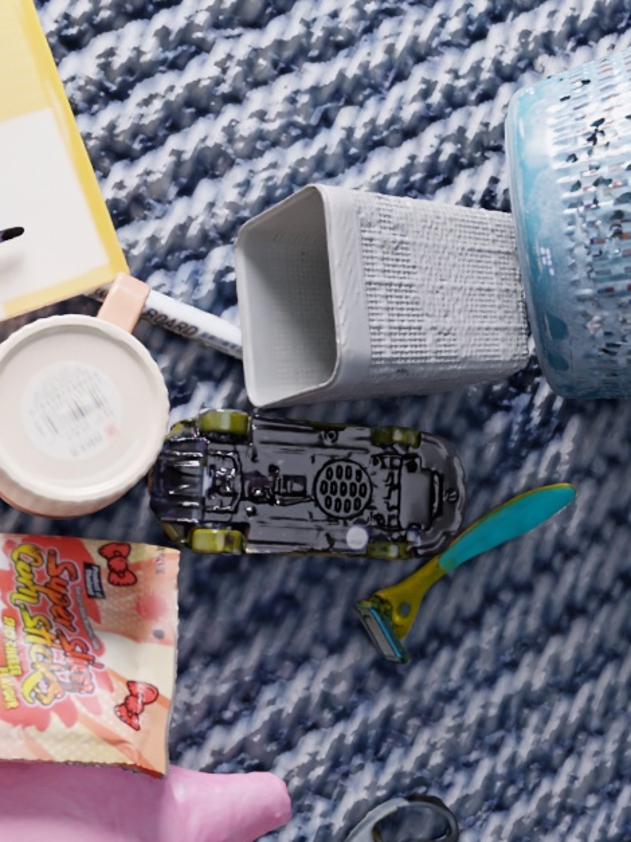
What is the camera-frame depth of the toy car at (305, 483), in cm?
60.6
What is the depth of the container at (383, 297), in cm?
58.9
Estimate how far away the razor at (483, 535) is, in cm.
63.2
